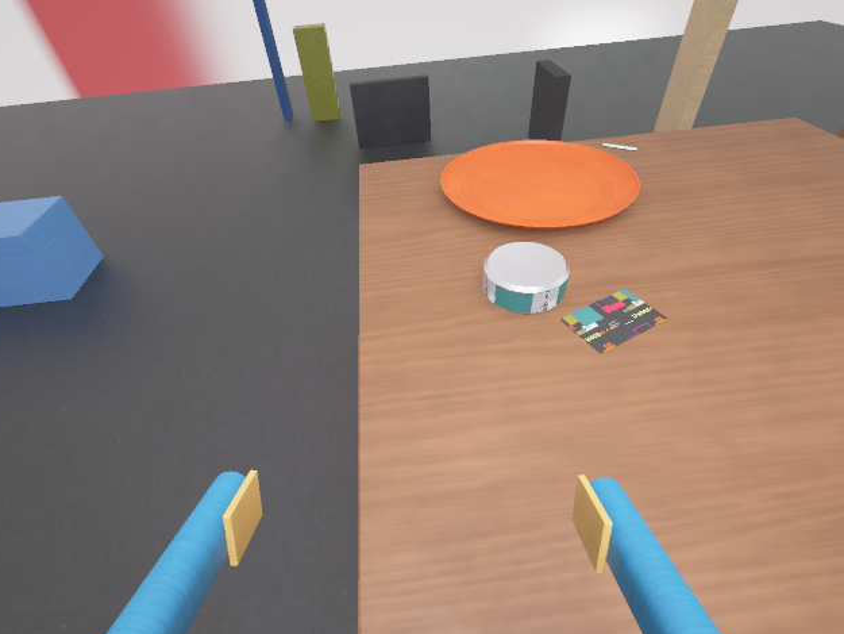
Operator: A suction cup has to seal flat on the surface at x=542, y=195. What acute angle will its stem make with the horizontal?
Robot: 90°
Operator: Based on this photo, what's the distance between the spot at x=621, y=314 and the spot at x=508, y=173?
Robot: 0.325 m
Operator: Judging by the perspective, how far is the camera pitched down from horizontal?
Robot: 43°
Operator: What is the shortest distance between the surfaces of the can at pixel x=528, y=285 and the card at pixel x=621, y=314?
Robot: 0.014 m
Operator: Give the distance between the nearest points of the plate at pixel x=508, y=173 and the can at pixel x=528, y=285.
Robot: 0.054 m
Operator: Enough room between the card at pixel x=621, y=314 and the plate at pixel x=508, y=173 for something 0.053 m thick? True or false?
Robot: true
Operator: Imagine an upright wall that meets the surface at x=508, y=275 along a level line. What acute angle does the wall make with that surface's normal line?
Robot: 1°
